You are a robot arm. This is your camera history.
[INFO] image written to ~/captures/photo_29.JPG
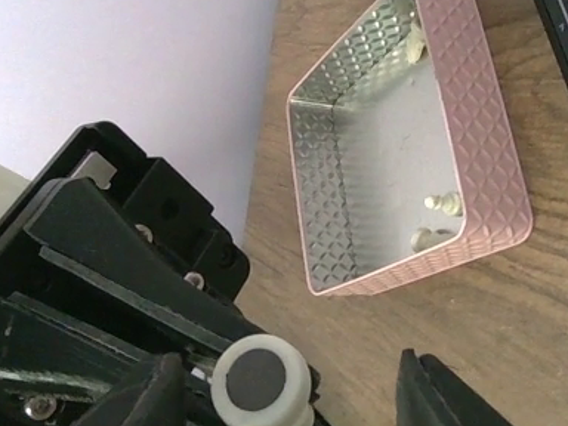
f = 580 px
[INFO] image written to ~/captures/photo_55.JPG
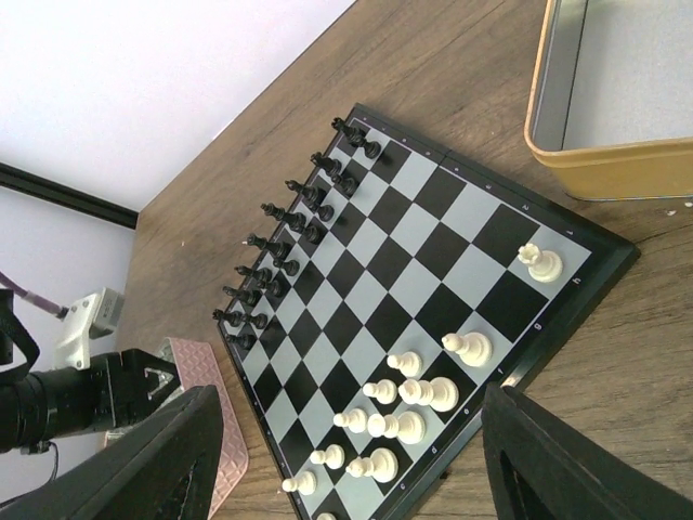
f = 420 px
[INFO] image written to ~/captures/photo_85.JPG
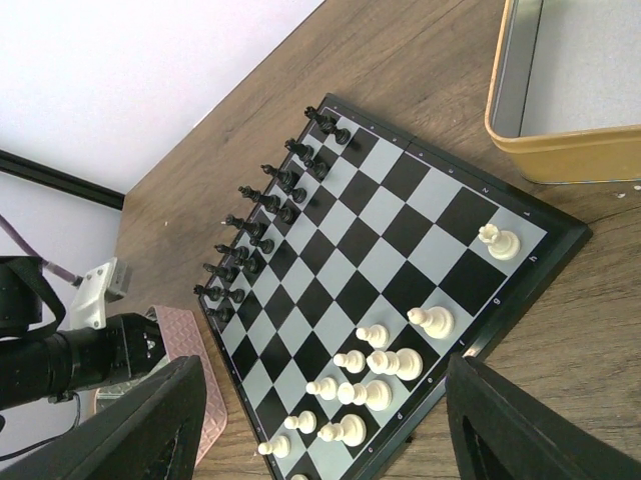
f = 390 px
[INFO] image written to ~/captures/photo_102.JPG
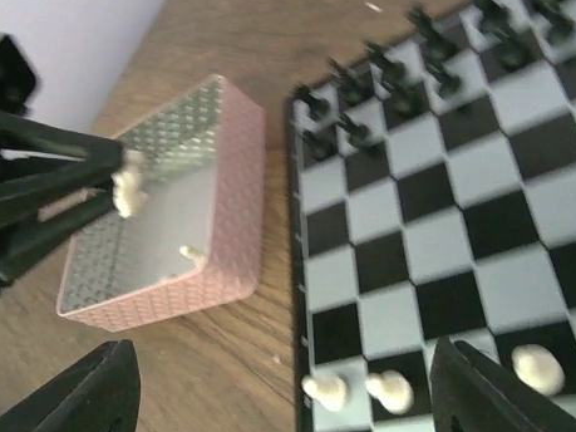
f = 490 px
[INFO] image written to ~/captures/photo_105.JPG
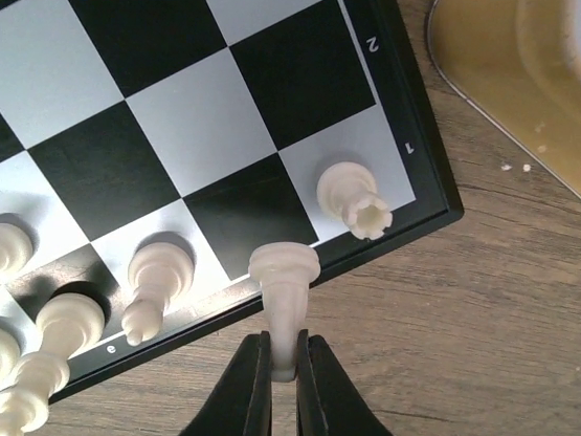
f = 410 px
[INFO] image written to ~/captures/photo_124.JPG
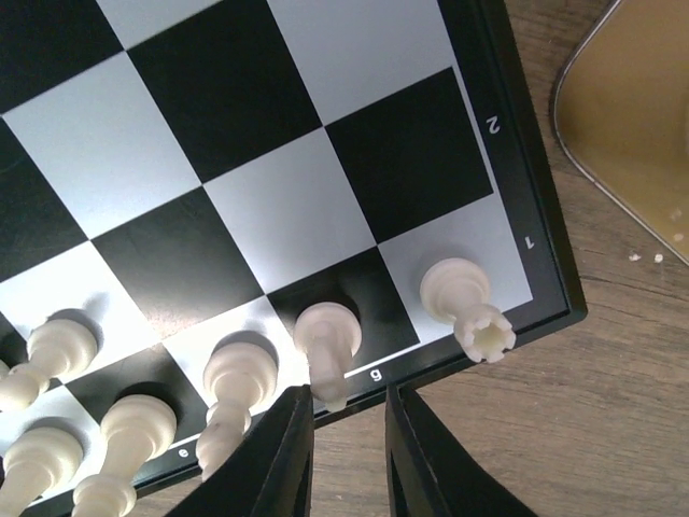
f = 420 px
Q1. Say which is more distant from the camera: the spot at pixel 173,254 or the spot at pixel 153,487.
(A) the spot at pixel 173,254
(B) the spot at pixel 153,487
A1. (B) the spot at pixel 153,487

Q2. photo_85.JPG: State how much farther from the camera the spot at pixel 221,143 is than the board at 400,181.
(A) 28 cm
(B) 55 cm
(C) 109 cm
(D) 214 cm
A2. (A) 28 cm

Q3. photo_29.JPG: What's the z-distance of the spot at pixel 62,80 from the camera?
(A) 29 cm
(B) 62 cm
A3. (B) 62 cm

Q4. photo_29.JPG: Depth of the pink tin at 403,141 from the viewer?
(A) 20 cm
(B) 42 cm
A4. (B) 42 cm

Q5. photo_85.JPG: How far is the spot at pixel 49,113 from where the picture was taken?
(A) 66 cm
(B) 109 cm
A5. (A) 66 cm

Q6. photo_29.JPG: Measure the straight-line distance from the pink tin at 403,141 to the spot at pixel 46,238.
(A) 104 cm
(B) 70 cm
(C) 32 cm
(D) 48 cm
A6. (C) 32 cm

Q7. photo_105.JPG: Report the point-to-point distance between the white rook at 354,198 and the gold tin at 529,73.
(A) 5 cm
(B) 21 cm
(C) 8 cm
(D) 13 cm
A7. (A) 5 cm

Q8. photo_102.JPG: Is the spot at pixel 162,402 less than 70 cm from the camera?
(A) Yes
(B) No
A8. (A) Yes

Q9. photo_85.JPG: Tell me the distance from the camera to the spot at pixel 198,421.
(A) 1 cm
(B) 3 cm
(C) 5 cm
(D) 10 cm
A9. (D) 10 cm

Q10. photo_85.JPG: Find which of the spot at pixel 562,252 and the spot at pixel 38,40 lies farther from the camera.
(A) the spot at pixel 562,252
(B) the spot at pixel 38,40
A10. (B) the spot at pixel 38,40

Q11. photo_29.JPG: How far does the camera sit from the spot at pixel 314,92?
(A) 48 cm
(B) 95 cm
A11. (A) 48 cm

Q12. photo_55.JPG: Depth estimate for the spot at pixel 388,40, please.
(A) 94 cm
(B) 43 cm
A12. (B) 43 cm

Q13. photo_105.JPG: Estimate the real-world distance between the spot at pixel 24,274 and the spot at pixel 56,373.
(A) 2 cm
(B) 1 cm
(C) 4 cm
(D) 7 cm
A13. (C) 4 cm

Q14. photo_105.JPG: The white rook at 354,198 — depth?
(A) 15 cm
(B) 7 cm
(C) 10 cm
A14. (C) 10 cm

